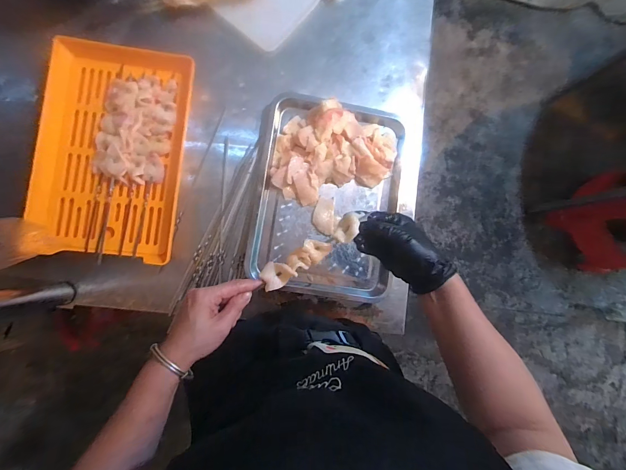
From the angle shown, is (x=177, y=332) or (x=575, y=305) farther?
(x=575, y=305)

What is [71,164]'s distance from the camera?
0.52 metres

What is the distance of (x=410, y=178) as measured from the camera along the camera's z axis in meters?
0.62

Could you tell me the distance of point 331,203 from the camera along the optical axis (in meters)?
0.58

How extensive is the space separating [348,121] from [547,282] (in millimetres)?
1433

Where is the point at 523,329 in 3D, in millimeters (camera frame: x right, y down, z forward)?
(969, 436, 1480)

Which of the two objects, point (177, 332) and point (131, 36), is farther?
point (131, 36)

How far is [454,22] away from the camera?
1495mm

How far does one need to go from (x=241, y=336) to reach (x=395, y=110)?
496 mm

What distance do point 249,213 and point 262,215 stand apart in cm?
2.3

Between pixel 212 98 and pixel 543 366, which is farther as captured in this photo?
pixel 543 366

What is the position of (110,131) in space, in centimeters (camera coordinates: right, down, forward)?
(-32.4, -16.5, 51.4)

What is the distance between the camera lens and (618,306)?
1.54m

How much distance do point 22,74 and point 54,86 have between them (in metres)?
0.09

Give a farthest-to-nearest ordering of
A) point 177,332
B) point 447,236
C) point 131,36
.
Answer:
point 447,236 → point 131,36 → point 177,332

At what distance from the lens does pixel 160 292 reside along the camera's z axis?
1.762 ft

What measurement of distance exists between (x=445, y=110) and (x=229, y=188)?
51.01 inches

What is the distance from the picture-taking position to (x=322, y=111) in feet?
1.82

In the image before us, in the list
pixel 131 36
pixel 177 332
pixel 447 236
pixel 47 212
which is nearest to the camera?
pixel 177 332

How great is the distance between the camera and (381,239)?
41.4 centimetres

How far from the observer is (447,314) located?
1.316 feet

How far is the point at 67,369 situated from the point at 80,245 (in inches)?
33.58

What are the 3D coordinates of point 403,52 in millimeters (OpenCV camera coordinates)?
(177, -357, 628)
